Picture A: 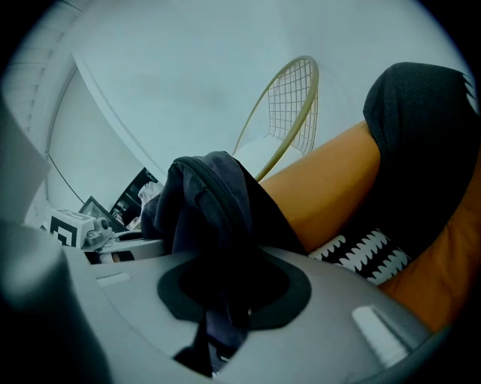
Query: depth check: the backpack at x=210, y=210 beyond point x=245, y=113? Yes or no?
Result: No.
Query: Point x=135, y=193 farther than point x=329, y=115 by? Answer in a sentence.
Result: Depth-wise, point x=135, y=193 exceeds point x=329, y=115 by 978 mm.
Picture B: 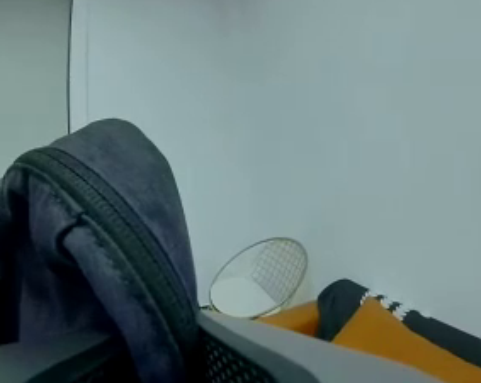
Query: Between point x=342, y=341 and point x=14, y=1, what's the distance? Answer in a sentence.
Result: The 3D distance between point x=342, y=341 and point x=14, y=1 comes to 2750 mm.
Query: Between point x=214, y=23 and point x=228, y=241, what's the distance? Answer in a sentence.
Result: Going straight from point x=214, y=23 to point x=228, y=241 covers 1647 mm.
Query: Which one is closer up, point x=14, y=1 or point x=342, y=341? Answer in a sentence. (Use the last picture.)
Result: Between point x=14, y=1 and point x=342, y=341, the lens is nearest to point x=342, y=341.
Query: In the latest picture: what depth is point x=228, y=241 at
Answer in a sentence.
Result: The distance from the camera to point x=228, y=241 is 1877 mm.
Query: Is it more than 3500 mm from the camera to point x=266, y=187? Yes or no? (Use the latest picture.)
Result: No.
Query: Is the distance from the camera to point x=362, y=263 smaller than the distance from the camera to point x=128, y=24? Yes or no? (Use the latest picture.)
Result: Yes.
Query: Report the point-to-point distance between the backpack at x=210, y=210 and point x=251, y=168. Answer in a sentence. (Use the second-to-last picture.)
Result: The distance from the backpack at x=210, y=210 to point x=251, y=168 is 392 mm.
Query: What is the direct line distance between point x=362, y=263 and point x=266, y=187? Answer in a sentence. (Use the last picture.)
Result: distance from point x=362, y=263 to point x=266, y=187 is roughly 736 mm
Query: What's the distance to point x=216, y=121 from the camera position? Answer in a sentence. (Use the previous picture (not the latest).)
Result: Point x=216, y=121 has a depth from the camera of 830 mm.
